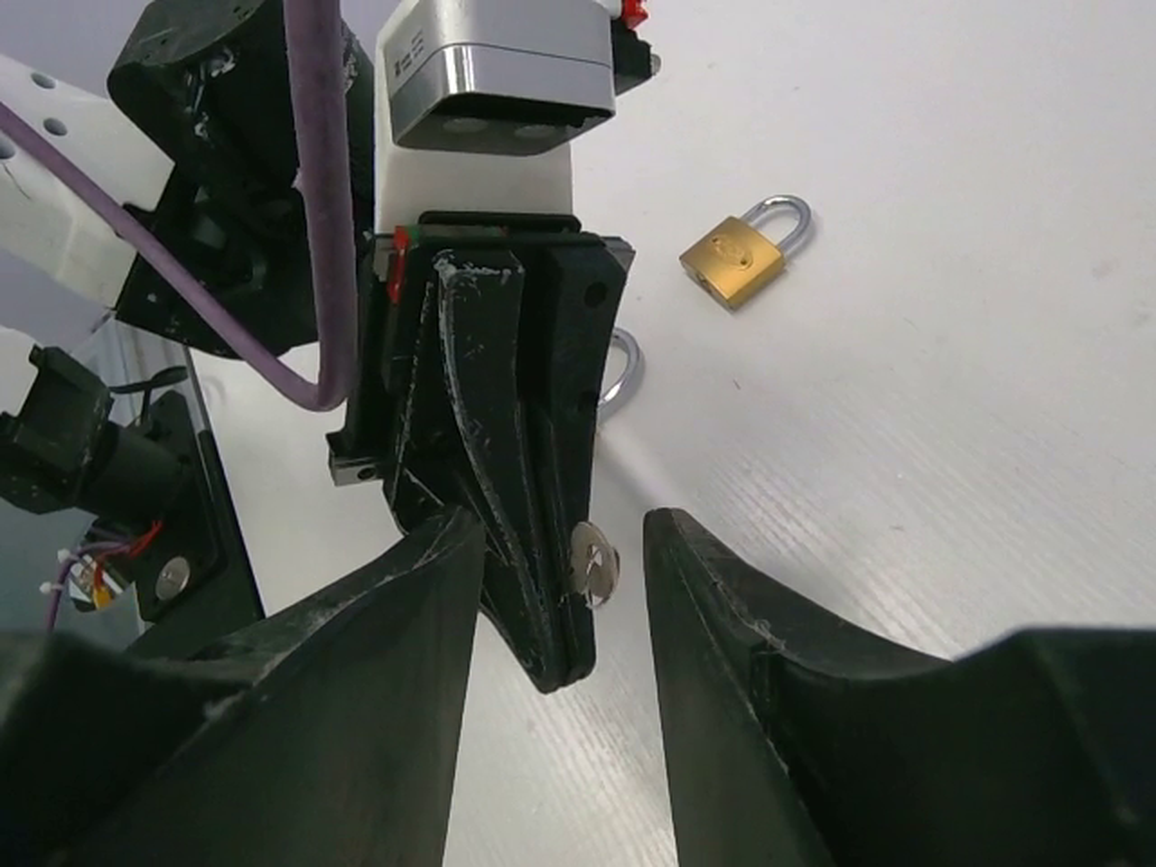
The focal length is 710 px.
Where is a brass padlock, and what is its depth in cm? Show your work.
Pixel: (736, 261)
Endpoints: (704, 286), (806, 203)
Size in pixels = √((806 − 704)² + (286 − 203)²) = 132 px
Actual size ≈ 7.5 cm
Distance = focal length × actual size / size in pixels = 710 × 7.5 / 132 = 40.3 cm
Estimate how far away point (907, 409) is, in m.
0.326
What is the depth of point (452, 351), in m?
0.180
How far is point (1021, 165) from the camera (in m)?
0.359
